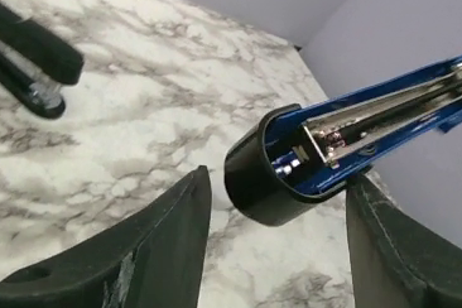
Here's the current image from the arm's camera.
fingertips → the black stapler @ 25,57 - 0.348 m
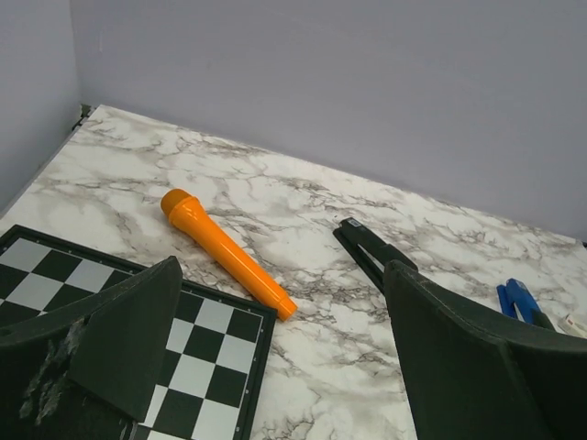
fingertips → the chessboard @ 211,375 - 0.262 m
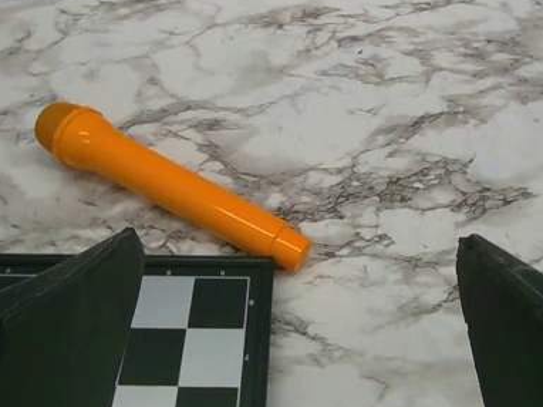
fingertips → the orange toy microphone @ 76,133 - 0.319 m
